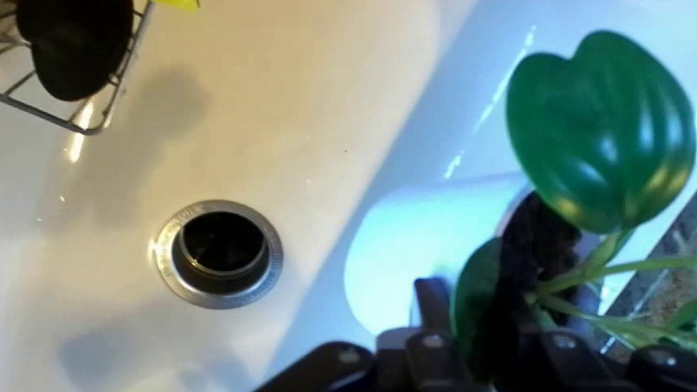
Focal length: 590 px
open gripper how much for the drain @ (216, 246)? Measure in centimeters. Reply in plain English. The physical width of the drain @ (216, 246) comes out to 11.4 centimeters.
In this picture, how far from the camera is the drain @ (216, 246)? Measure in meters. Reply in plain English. The drain @ (216, 246) is at a depth of 0.545 meters.
